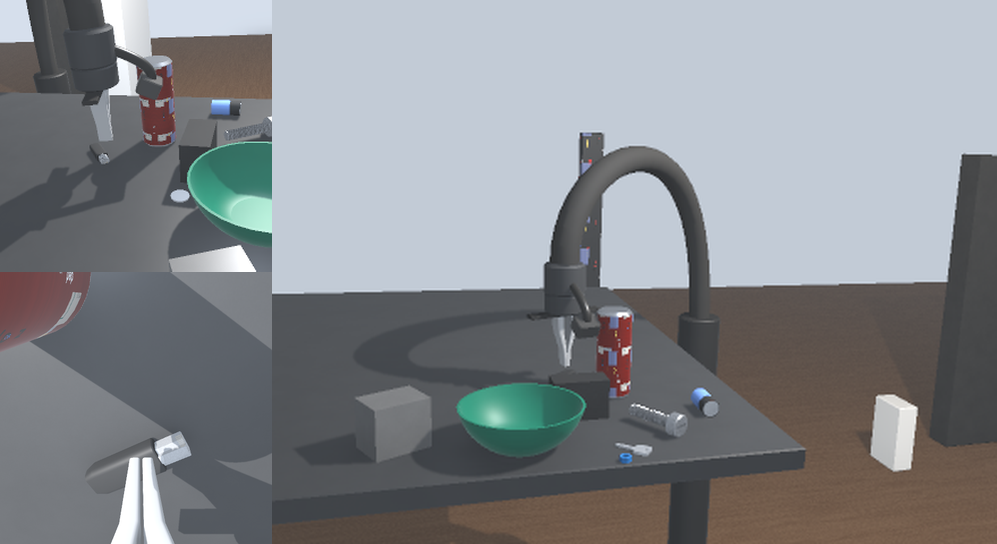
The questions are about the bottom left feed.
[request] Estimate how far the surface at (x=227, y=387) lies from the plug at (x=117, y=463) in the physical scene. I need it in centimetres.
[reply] 6.6 centimetres
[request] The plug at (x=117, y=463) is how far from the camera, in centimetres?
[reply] 11.3 centimetres
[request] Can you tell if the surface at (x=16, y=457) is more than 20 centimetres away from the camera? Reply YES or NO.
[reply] NO
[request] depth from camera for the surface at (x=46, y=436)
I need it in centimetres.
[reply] 12.0 centimetres
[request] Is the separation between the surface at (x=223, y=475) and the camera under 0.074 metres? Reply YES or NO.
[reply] NO
